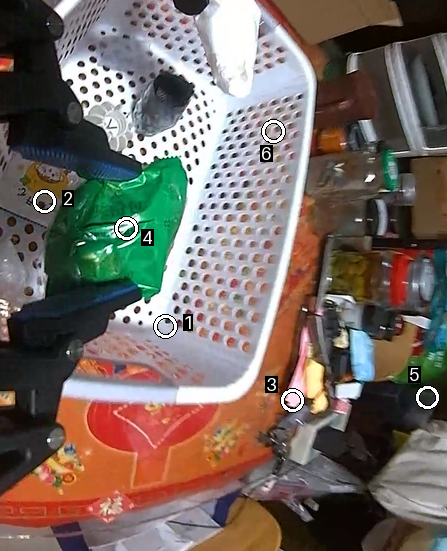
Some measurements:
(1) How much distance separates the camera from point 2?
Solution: 7.9 in
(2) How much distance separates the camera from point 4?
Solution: 4.3 in
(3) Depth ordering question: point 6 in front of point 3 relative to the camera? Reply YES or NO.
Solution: YES
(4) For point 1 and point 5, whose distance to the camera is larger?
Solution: Point 5
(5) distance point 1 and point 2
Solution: 6.1 in
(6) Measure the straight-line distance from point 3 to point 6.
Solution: 15.6 in
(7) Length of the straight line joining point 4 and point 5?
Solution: 41.5 in
